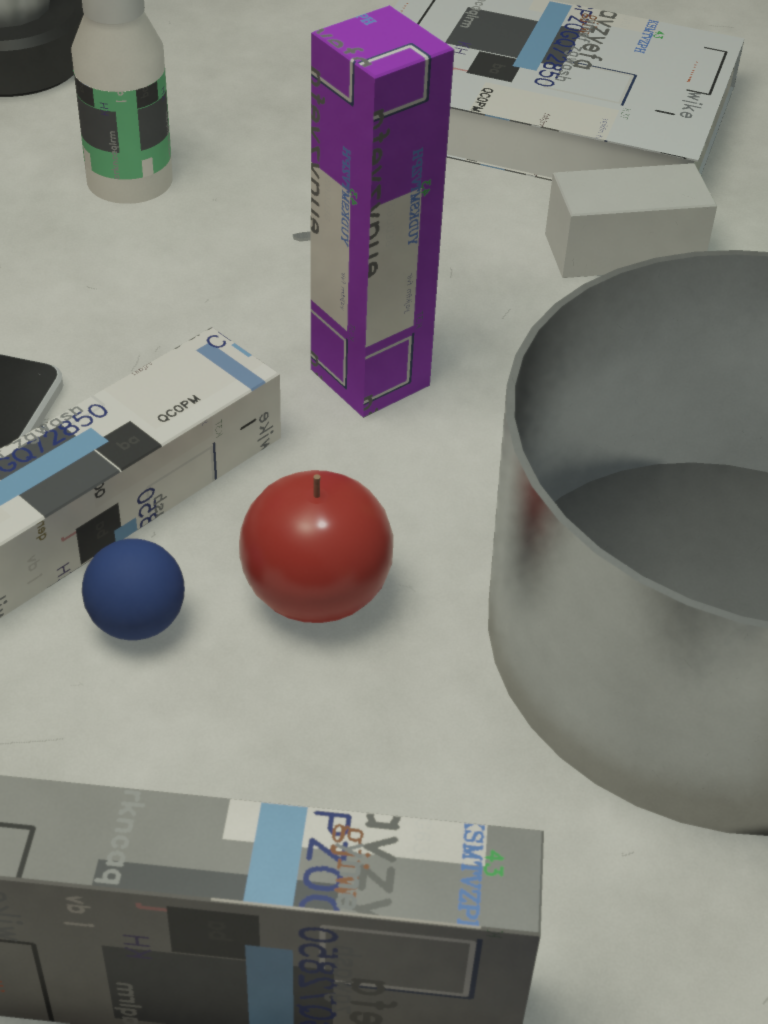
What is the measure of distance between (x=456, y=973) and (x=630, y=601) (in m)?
0.13

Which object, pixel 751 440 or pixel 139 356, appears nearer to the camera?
pixel 751 440

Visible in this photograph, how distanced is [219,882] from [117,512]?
0.23 metres

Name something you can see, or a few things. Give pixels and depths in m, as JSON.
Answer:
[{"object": "box", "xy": [376, 204], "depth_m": 0.645}]

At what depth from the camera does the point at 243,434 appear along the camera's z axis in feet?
2.27

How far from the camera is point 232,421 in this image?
681 mm

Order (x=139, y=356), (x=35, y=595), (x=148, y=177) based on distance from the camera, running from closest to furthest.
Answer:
(x=35, y=595) < (x=139, y=356) < (x=148, y=177)

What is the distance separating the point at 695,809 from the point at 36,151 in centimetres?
51.9

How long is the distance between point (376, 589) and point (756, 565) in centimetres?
16.4

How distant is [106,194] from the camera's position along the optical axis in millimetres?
836

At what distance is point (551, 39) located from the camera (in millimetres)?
909

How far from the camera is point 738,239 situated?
834mm

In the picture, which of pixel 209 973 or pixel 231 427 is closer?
pixel 209 973

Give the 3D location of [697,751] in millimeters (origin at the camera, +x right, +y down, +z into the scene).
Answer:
(108, 82, 548)

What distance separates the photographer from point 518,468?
546 millimetres

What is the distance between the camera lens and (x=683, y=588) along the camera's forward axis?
2.150ft

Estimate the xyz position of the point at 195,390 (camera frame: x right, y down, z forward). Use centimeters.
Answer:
(-8.0, -5.2, 67.8)

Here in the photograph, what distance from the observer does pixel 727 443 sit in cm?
69.9
